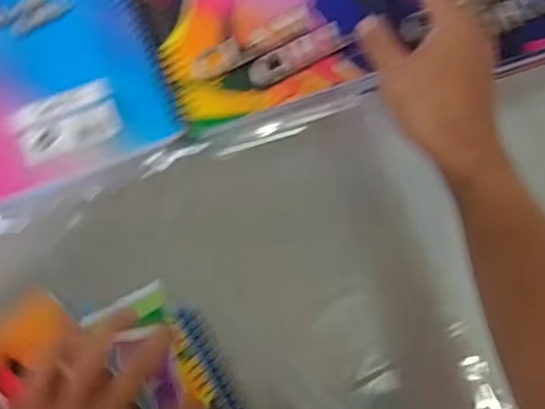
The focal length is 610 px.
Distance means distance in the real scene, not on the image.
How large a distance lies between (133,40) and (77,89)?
0.053 meters

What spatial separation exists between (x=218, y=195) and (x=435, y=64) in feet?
0.591

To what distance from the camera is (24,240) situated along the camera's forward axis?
1.362 feet

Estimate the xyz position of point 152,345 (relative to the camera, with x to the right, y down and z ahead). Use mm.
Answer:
(-64, 75, 323)

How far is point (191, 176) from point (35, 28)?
0.154 m

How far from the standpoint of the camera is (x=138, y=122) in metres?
0.423

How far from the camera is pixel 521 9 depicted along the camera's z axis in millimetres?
469

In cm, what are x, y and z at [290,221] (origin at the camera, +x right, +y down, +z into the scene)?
(1.3, 1.3, 47.0)

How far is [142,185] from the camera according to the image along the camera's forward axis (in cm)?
42.7

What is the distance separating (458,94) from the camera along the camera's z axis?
34.6 centimetres

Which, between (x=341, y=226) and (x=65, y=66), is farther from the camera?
(x=341, y=226)

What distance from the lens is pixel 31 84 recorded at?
0.417 meters

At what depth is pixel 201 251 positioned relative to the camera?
0.451 m

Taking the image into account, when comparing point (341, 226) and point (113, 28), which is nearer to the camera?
point (113, 28)

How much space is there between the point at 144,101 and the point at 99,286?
0.456 feet

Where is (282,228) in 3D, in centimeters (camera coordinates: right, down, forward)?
(0.6, 1.8, 47.0)

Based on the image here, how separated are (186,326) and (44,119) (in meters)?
0.175

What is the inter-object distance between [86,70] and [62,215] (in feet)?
0.344

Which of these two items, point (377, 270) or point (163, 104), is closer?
point (163, 104)

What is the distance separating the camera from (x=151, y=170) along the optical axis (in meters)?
0.426

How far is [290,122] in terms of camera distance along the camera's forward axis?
0.441 metres
